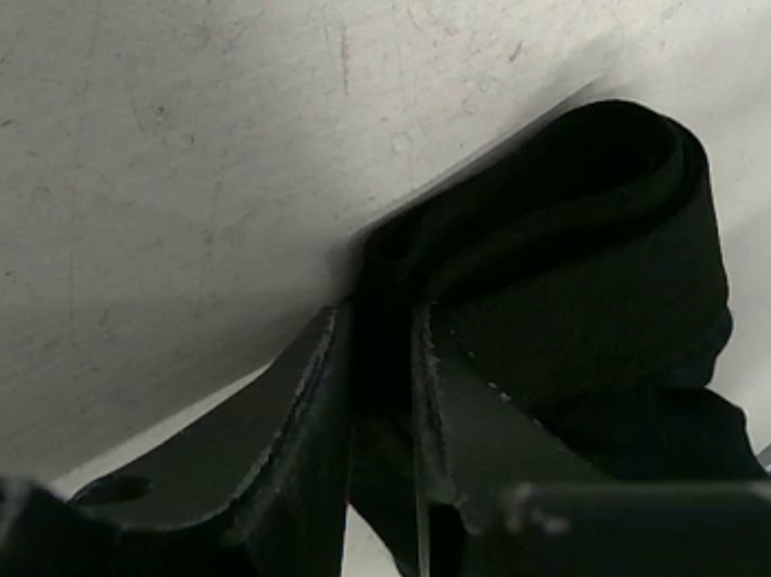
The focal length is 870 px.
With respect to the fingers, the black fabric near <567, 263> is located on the right.
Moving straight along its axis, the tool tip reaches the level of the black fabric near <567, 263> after 1.0 cm.
